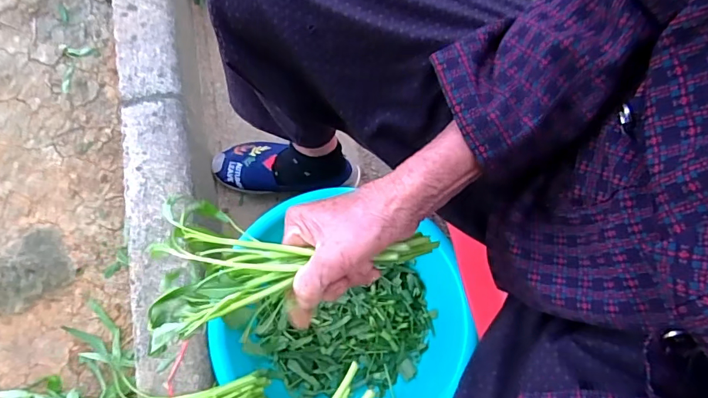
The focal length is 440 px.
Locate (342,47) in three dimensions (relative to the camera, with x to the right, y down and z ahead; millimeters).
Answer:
(-8, -112, 325)

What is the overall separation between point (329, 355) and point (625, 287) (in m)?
0.469

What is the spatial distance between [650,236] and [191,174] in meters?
0.554

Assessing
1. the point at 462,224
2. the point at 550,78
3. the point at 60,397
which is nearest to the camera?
the point at 550,78

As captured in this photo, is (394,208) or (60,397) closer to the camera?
(394,208)

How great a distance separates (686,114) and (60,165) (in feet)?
2.614

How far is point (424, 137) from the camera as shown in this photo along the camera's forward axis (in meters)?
0.365

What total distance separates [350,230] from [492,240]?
14.3 centimetres

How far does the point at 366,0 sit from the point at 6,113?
0.712 m

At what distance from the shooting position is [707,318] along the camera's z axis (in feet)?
0.672

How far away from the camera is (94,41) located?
755 millimetres

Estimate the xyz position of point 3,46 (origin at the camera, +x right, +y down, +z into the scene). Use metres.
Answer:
(-0.600, -0.262, 0.756)

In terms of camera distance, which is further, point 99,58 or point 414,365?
point 99,58

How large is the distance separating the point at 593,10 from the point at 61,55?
0.811 meters

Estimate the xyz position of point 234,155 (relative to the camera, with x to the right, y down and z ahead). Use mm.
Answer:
(-197, -71, 727)

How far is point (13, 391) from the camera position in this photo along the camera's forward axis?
617 mm

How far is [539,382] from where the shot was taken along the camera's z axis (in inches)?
12.17

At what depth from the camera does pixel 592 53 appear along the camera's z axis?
0.912ft

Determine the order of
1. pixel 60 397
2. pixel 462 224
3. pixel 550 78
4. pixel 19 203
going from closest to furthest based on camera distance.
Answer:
pixel 550 78, pixel 462 224, pixel 60 397, pixel 19 203

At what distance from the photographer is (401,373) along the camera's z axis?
663 mm

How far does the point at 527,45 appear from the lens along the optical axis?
0.296 meters

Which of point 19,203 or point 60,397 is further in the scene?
point 19,203

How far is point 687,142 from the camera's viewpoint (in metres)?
0.215
